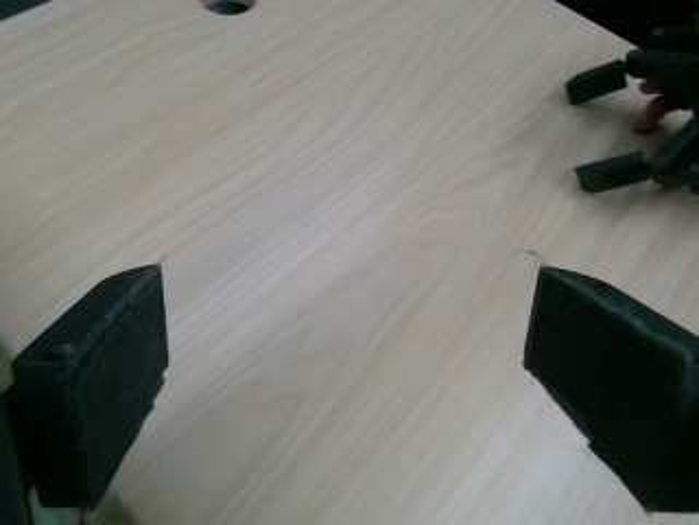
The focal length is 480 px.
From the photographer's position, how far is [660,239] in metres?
0.350

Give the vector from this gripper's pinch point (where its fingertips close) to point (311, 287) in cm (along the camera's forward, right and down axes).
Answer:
(16.6, -2.2, 0.7)

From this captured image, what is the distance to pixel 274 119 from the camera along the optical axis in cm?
34.0

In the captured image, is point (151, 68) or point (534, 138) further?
point (534, 138)

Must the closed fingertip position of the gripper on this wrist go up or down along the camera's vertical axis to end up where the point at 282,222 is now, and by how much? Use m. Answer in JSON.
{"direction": "up", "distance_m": 0.033}

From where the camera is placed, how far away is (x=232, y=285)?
271 mm

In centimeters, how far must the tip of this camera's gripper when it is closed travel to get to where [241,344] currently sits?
15.7

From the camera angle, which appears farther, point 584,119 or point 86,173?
point 584,119

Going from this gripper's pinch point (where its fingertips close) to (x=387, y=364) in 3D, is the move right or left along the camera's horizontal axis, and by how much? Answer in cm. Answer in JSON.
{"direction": "right", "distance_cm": 2.2}

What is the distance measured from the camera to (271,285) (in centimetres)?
27.5

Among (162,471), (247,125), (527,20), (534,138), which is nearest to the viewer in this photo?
(162,471)

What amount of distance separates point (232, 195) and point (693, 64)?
31.5cm

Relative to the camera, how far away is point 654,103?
38.9 cm

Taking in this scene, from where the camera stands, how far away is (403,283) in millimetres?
293

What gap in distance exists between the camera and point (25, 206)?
0.271 m

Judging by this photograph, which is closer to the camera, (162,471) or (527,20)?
(162,471)

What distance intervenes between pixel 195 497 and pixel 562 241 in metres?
0.274

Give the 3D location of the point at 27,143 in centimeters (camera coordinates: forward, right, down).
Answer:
(29.3, -21.3, -7.9)

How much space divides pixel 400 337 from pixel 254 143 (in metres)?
0.166

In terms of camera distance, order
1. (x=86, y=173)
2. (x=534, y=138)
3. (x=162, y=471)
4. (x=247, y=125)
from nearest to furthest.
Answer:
(x=162, y=471) < (x=86, y=173) < (x=247, y=125) < (x=534, y=138)

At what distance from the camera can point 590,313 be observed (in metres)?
0.083

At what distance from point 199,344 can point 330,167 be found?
15.0 cm

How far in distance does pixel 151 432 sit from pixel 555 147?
34.3 cm

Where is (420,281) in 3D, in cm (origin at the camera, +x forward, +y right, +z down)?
(29.6, 4.3, 1.1)

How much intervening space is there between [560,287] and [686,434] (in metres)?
0.030

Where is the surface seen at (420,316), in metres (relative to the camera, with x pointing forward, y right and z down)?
(0.285, 0.041, 0.032)

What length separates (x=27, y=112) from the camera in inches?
12.01
